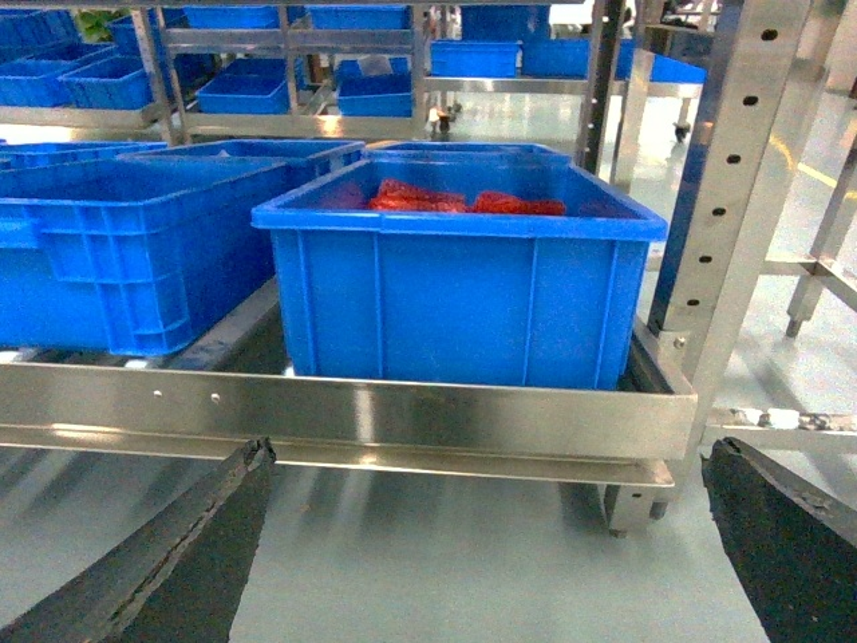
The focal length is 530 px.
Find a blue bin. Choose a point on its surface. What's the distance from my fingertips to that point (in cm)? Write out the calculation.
Where the fingertips would meet: pixel (482, 451), depth ≈ 10.1 cm
Blue bin: pixel (504, 300), depth ≈ 47.1 cm
Forward = object depth - fingertip depth = 47.1 - 10.1 = 37.0 cm
Right of the fingertips ≈ 5.2 cm
Down from the fingertips ≈ -5.0 cm
Total distance = sqrt(forward^2 + right^2 + down^2) = sqrt(37.0^2 + 5.2^2 + (-5.0)^2) = 37.7 cm
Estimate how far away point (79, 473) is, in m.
0.883
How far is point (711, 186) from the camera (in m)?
0.497
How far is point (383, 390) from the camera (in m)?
0.485
